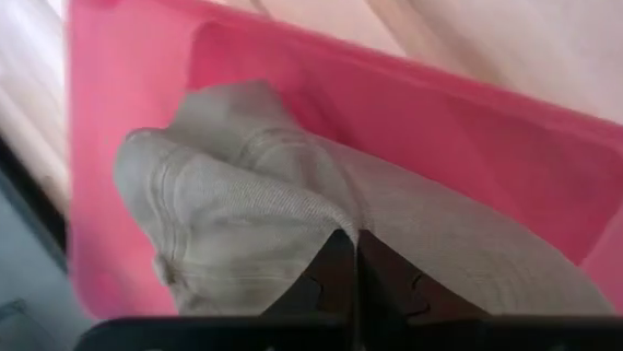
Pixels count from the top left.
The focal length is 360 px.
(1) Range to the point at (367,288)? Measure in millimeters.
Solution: 80 mm
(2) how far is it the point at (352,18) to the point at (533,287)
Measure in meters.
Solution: 0.142 m
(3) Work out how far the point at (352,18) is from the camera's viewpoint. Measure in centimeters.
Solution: 17.7 cm
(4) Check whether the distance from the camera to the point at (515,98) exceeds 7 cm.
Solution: Yes
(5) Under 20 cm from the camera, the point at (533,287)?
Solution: Yes
